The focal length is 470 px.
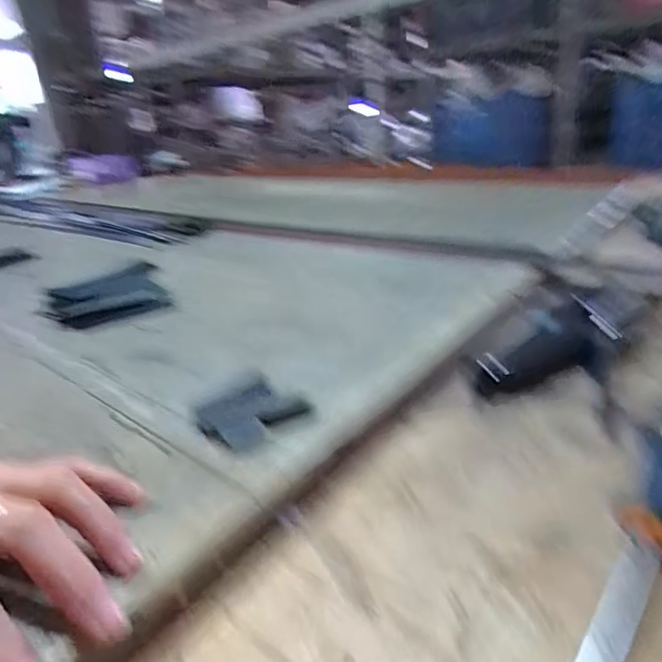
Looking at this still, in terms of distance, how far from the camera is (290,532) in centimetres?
23.2

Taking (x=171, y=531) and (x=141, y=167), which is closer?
(x=171, y=531)

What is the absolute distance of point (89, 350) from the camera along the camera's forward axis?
41.1 centimetres

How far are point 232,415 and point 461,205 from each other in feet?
3.33

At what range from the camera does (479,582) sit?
0.654ft

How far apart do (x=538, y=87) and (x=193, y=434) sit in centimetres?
234.1

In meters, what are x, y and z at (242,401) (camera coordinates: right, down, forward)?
(-0.054, 0.043, 0.290)

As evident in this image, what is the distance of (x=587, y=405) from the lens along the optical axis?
0.984 feet

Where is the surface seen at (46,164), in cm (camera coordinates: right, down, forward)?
(-126.2, -73.9, 208.5)

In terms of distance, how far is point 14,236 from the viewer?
1167 mm

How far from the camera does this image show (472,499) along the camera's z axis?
0.24 meters

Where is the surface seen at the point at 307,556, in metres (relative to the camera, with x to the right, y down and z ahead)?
(-0.011, 0.106, 0.221)

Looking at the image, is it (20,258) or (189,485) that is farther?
(20,258)

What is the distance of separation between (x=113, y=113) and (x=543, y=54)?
211.6cm

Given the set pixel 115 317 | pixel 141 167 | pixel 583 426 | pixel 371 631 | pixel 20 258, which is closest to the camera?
pixel 371 631

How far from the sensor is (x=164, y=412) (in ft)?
1.01

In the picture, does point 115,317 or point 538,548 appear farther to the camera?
point 115,317

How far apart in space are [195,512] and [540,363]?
0.25 metres

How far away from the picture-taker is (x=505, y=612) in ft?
0.62

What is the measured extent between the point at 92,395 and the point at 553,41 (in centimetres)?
254.1

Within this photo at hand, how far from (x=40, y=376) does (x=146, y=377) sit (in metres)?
0.10

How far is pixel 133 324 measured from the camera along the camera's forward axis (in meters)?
0.45

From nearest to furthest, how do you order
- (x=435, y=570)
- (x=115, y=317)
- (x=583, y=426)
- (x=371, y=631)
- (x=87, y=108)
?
1. (x=371, y=631)
2. (x=435, y=570)
3. (x=583, y=426)
4. (x=115, y=317)
5. (x=87, y=108)
